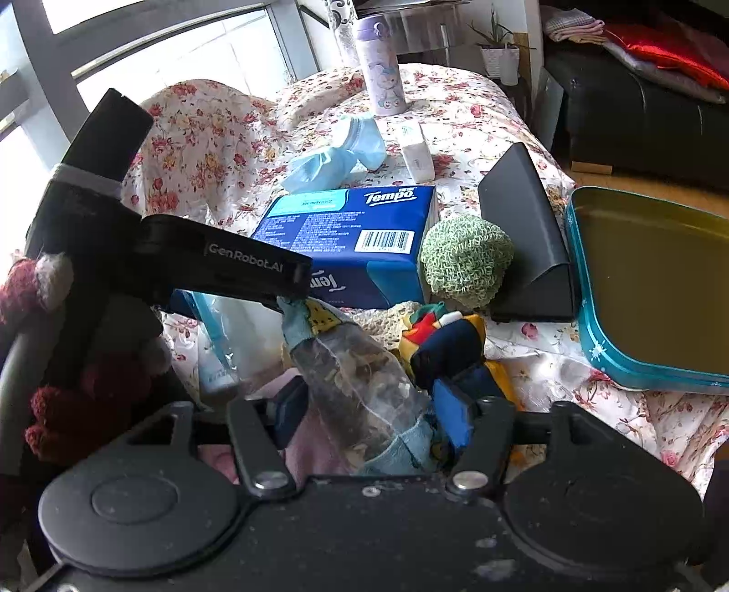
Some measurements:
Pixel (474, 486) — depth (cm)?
about 5.3 centimeters
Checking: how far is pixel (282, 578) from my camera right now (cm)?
about 3.4 centimeters
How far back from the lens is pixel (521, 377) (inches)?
about 7.8 inches
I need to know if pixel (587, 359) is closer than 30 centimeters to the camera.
yes
